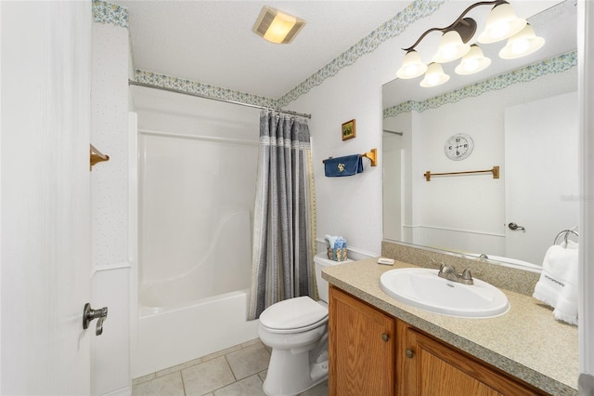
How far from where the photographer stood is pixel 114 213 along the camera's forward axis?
1.51 metres

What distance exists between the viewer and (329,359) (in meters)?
1.27

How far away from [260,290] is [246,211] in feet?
3.34

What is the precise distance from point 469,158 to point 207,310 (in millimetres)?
2046

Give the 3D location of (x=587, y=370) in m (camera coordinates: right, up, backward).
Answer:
(0.35, -0.21, -0.29)

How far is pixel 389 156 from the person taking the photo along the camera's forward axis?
1634 millimetres

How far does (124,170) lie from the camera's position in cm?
153

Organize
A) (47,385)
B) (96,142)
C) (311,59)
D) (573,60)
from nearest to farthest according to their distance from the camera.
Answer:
1. (47,385)
2. (573,60)
3. (96,142)
4. (311,59)

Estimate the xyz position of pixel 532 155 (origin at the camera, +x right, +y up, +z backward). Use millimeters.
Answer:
(1001, 180, -1023)

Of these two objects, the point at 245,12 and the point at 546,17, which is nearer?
the point at 546,17

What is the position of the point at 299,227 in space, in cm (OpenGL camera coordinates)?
(2, -27, -221)

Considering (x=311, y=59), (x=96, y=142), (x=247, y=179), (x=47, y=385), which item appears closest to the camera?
(x=47, y=385)

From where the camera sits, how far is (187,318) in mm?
1818

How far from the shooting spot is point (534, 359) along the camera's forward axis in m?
0.61

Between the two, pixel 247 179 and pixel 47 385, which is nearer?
pixel 47 385

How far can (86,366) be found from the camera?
706 millimetres

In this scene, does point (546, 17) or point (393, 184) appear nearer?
point (546, 17)

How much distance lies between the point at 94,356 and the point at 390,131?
232 centimetres

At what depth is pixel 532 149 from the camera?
1023mm

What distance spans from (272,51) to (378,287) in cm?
188

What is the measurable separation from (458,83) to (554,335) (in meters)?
1.17

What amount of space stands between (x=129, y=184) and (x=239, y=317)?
1.34 meters

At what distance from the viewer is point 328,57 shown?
6.63ft
